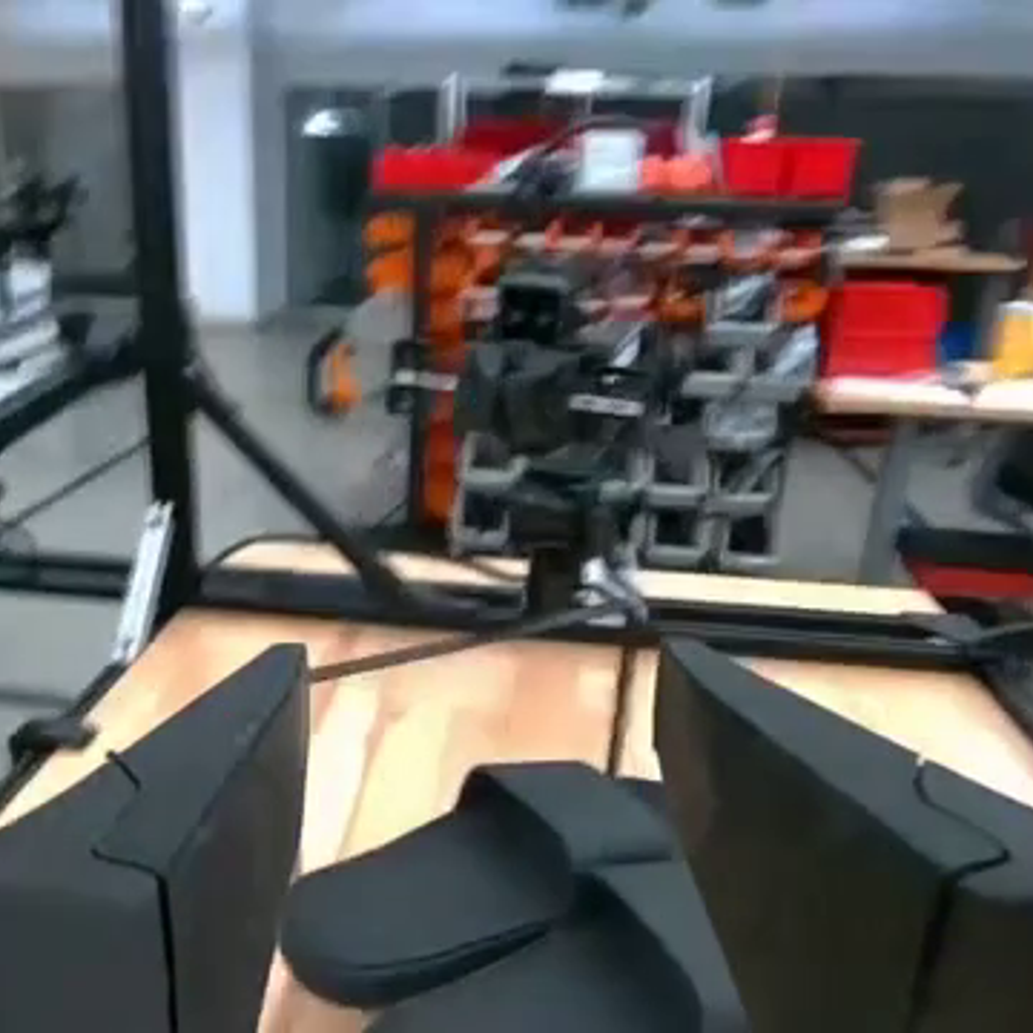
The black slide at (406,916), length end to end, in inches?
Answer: around 7.3 in
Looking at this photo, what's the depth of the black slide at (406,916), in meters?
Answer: around 0.423 m
